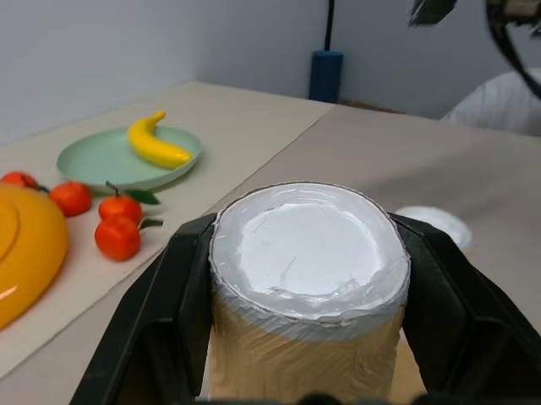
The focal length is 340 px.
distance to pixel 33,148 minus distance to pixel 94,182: 11.4cm
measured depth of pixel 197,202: 40.2cm
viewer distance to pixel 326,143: 56.3cm
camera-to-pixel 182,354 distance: 6.1cm
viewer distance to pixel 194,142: 51.0cm
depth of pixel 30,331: 25.1cm
